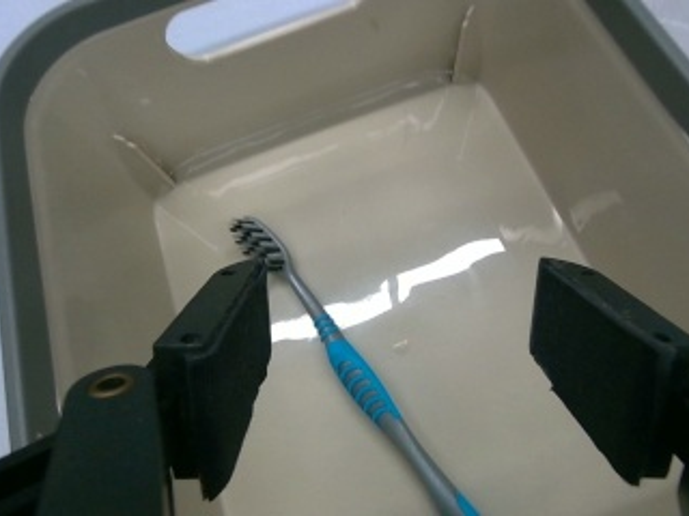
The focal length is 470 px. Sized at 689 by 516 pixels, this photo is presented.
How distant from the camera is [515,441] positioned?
0.568ft

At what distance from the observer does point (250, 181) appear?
0.740 ft

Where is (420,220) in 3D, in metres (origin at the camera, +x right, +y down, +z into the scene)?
(0.034, -0.017, 0.208)

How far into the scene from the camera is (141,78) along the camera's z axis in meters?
0.183

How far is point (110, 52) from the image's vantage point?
0.172m

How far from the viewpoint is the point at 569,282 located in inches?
3.39

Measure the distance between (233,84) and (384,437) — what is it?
15.8cm

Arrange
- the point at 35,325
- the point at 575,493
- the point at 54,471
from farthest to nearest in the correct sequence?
the point at 575,493, the point at 35,325, the point at 54,471

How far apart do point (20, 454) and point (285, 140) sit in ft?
0.613

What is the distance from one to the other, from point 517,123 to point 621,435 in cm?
16.5

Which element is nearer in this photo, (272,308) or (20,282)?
(20,282)

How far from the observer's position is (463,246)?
20.1 centimetres

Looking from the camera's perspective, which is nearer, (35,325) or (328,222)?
(35,325)

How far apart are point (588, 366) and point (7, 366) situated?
0.441 feet

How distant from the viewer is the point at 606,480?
0.165m

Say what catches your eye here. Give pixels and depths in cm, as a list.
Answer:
- beige bin [80,140]: 18.0 cm

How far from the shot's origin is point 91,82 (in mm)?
175

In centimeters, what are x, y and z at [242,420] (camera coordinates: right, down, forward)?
(-1.8, 2.8, 8.1)
